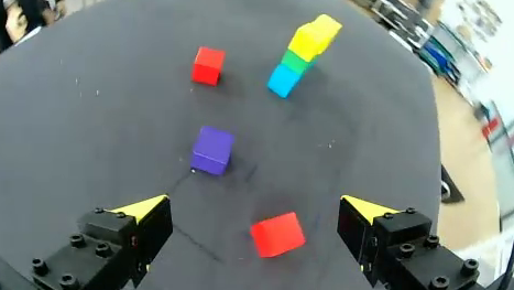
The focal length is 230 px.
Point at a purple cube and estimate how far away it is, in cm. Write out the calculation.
Pixel: (212, 150)
Opposite edges: (206, 171), (218, 131)
Span in pixels = sqrt((218 - 206)**2 + (171 - 131)**2) = 42 px
Physical span ~ 3.7 cm
Distance = focal length * physical span / span in pixels = 230 * 3.7 / 42 = 20.3 cm
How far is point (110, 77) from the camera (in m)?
0.225
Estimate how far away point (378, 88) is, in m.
0.406
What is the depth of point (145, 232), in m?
0.075
